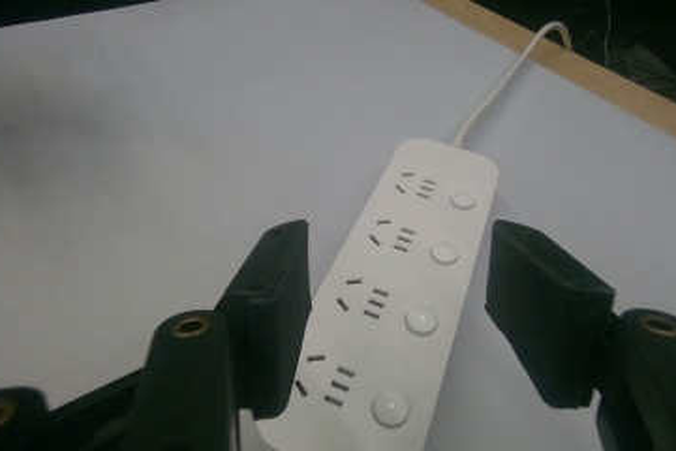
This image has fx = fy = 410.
Planning a pinch grasp on the button at (391, 401): how wide is it, in cm? Return JSON.
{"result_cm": 1.4}

Which is at a greater distance from the camera, the button at (391, 401) or the power strip at (387, 301)? Return JSON.
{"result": "power strip"}

what is distance between the button at (391, 401) and the power strip at (387, 301)
In cm, please. Return JSON.
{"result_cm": 4.6}

